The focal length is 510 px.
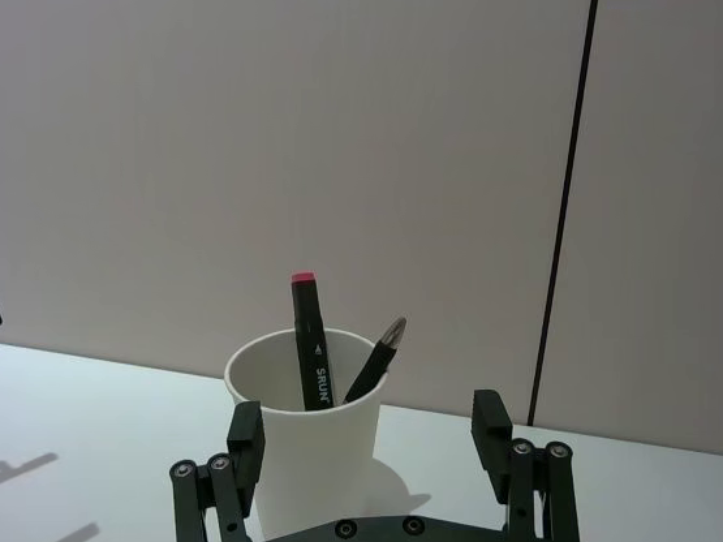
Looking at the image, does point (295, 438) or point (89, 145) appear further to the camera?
point (89, 145)

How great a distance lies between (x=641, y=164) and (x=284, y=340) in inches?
10.08

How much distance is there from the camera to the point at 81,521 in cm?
34.0

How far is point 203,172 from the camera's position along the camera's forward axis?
408mm

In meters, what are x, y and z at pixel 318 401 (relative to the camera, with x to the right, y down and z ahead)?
(-0.023, 0.071, 0.280)

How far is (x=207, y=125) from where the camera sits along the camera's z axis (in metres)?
0.390

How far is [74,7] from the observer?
37.4 cm

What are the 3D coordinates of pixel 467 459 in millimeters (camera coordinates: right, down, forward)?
(80, 142, 390)

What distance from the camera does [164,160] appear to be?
41.1 cm

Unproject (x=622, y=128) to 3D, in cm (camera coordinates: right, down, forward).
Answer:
(16.7, -9.1, 32.6)

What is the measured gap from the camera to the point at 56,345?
523mm

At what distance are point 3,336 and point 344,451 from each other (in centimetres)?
45.6

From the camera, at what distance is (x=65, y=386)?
46.0 centimetres

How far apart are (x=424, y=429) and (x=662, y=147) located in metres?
0.266

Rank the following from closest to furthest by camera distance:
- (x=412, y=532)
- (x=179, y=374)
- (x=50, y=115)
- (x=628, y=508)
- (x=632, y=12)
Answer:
(x=412, y=532), (x=632, y=12), (x=628, y=508), (x=50, y=115), (x=179, y=374)

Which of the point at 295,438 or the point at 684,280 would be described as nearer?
the point at 295,438

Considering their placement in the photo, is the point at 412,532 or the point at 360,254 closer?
the point at 412,532

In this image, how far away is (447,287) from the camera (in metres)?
0.401

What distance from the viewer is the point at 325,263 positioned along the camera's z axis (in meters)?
0.417

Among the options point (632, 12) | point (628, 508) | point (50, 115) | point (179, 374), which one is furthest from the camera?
point (179, 374)

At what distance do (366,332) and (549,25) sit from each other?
0.262 meters

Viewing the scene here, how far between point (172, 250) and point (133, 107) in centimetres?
12.2

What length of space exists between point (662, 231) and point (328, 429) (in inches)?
10.22
